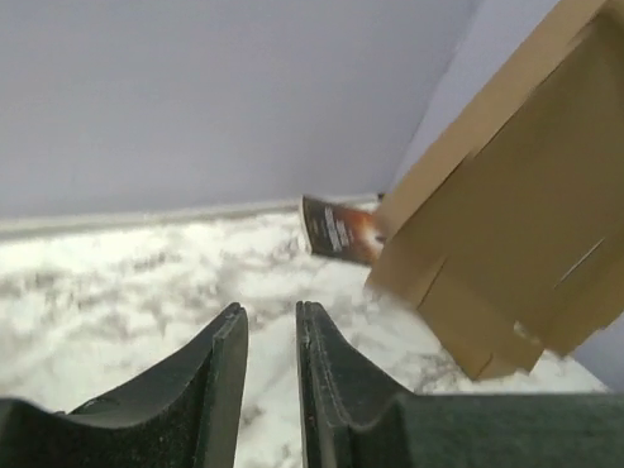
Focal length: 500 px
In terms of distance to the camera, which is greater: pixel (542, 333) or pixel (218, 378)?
pixel (542, 333)
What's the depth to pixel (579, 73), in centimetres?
23.0
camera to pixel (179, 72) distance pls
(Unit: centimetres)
63.3
